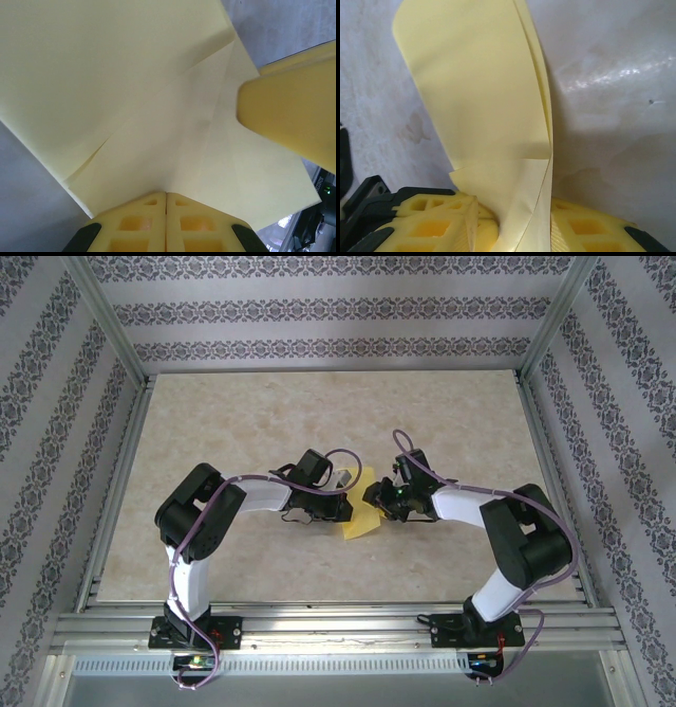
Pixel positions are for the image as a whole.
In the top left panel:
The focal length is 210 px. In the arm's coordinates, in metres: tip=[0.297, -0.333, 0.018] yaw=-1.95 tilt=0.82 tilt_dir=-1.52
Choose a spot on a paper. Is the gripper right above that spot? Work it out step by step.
Paper: pixel (130, 104)
Going straight down, the gripper lands at: (163, 202)
Error right in the picture ≈ -0.018 m
Error up in the picture ≈ 0.045 m
Picture right, in the arm's axes = (cos(yaw), sin(yaw)) = (cos(-1.95), sin(-1.95)) = (-0.370, -0.929)
Picture up, in the arm's axes = (-sin(yaw), cos(yaw)) = (0.929, -0.370)
Move = error right * picture right + error up * picture up = -0.018 * (-0.370, -0.929) + 0.045 * (0.929, -0.370) = (0.048, 0.000) m
Goal = tip + move = (0.297, -0.333) + (0.048, 0.000) = (0.345, -0.333) m
Distance to move = sqrt(0.048^2 + 0.000^2) = 0.048 m
Lined up (within 0.02 m)? 0.048 >= 0.02, so no
